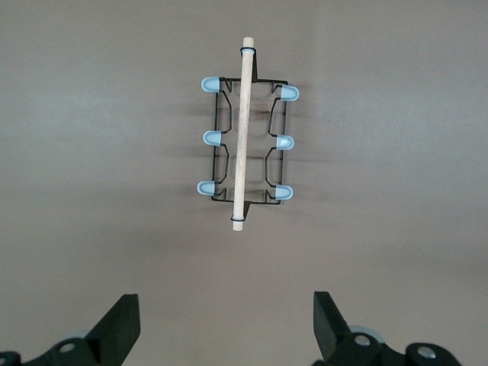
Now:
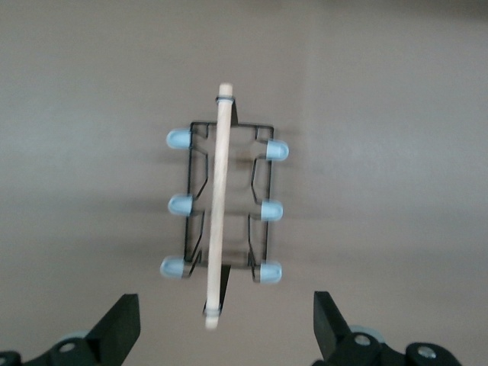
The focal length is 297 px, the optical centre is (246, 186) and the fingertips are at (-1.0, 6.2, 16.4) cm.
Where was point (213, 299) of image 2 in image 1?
[238, 207]
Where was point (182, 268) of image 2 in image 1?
[213, 188]
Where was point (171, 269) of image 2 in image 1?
[205, 189]
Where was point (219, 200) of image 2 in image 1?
[244, 130]
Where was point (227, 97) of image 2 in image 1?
[250, 47]
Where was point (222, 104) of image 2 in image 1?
[245, 53]
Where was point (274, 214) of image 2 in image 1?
[288, 144]
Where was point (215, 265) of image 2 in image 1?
[240, 181]
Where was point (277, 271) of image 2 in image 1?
[290, 190]
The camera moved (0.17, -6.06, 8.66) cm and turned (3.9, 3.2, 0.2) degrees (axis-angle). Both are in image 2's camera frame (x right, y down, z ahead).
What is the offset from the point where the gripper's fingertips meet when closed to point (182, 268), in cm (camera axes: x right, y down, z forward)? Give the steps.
Match in image 1: (213, 188)
Lens distortion: small
Corrected for the turn = (213, 188) rotated by (-3.9, -3.2, -0.2) degrees = (196, 209)
Shift in y = 209 - 268 = -59 px
Pixels from centre = 209 - 186 = 23 px
Depth = (focal length × move down - pixels from centre × move ahead) / shift = (297 × (-6.06) - 23 × 8.66) / (-59) = (-1799.82 - 199.18) / (-59) = -1999 / (-59) = 33.9 cm
Right of the camera = (x - centre x) × depth / focal length = (182 - 246) × 33.9 / 297 = -7.3 cm
Down from the camera = (y - centre y) × depth / focal length = (268 - 186) × 33.9 / 297 = 9.4 cm
From the fingertips = (right, down, depth) - fingertips = (-7.3, 9.4, 33.9) - (-1.0, 6.2, 16.4) = (-6.3, 3.2, 17.5) cm
Between the fingers? no
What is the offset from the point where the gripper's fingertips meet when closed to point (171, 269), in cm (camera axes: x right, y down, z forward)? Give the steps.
Match in image 1: (205, 189)
Lens distortion: small
Corrected for the turn = (205, 189) rotated by (-3.9, -3.2, -0.2) degrees = (188, 210)
Shift in y = 210 - 269 = -59 px
Pixels from centre = 210 - 186 = 24 px
Depth = (focal length × move down - pixels from centre × move ahead) / shift = (297 × (-6.06) - 24 × 8.66) / (-59) = (-1799.82 - 207.84) / (-59) = -2007.66 / (-59) = 34.0 cm
Right of the camera = (x - centre x) × depth / focal length = (171 - 246) × 34.0 / 297 = -8.6 cm
Down from the camera = (y - centre y) × depth / focal length = (269 - 186) × 34.0 / 297 = 9.5 cm
From the fingertips = (right, down, depth) - fingertips = (-8.6, 9.5, 34.0) - (-1.0, 6.2, 16.4) = (-7.6, 3.3, 17.6) cm
Between the fingers? no
